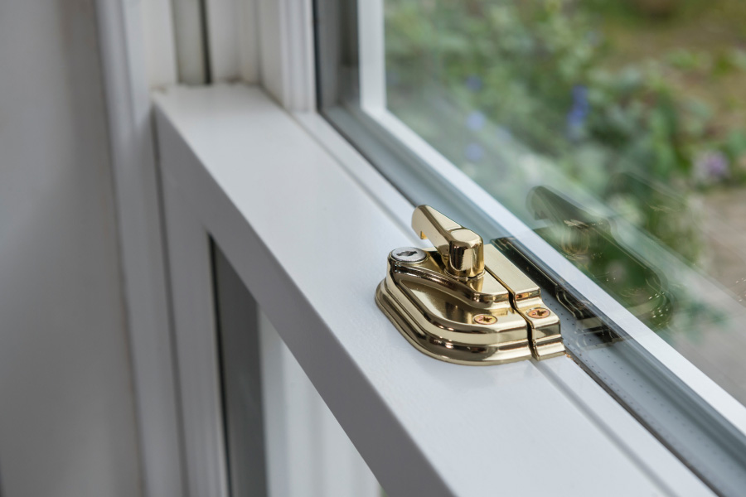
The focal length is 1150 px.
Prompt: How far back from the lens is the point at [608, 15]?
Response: 0.390 meters.

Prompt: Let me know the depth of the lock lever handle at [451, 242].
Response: 0.365 meters.

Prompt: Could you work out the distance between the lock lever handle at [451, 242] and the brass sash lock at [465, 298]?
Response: 0.019 meters.

